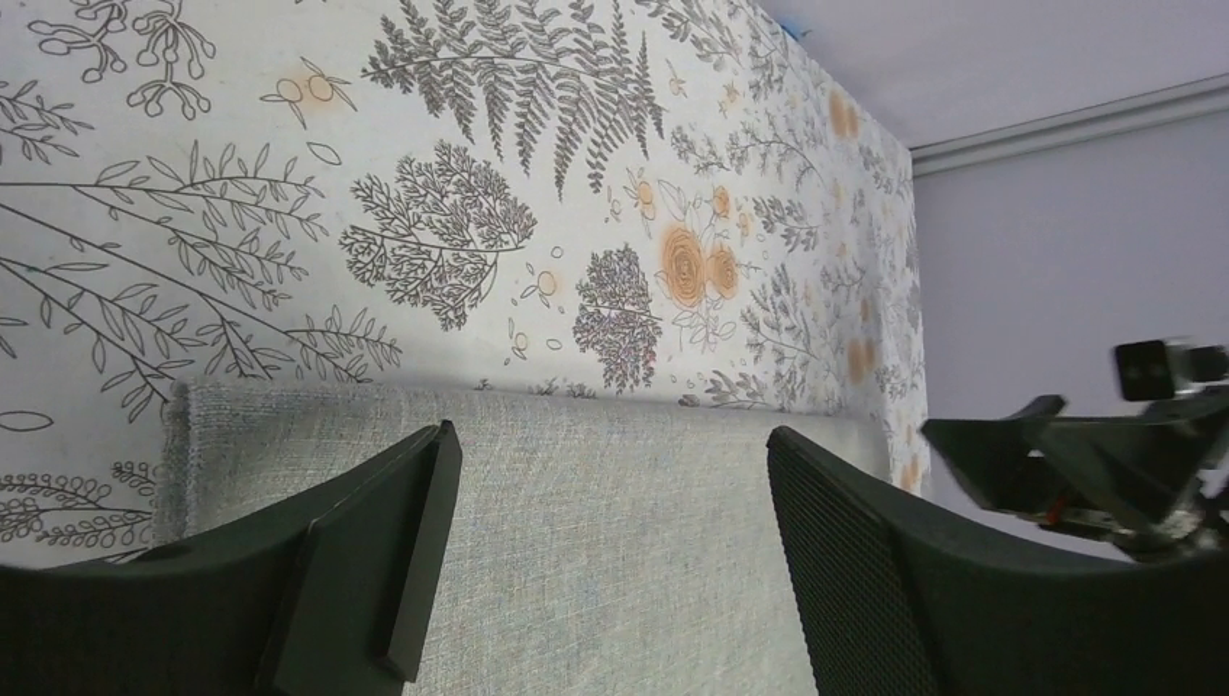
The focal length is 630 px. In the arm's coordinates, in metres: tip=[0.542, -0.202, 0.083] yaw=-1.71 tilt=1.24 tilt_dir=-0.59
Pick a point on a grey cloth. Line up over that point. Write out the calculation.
Grey cloth: pixel (616, 593)
Spot straight below the gripper: (438, 435)
Offset right in the image: about 0.089 m
Offset up in the image: about -0.062 m
Image right, in the arm's axes = (cos(yaw), sin(yaw)) = (cos(-1.71), sin(-1.71)) = (-0.139, -0.990)
Image up, in the arm's axes = (-sin(yaw), cos(yaw)) = (0.990, -0.139)
Move = offset right * image right + offset up * image up = 0.089 * (-0.139, -0.990) + (-0.062) * (0.990, -0.139) = (-0.074, -0.079) m
New position = tip + move = (0.542, -0.202) + (-0.074, -0.079) = (0.468, -0.281) m
Distance to move = sqrt((-0.074)^2 + (-0.079)^2) = 0.108 m
Lined up to begin with (within 0.02 m)? 0.108 >= 0.02, so no
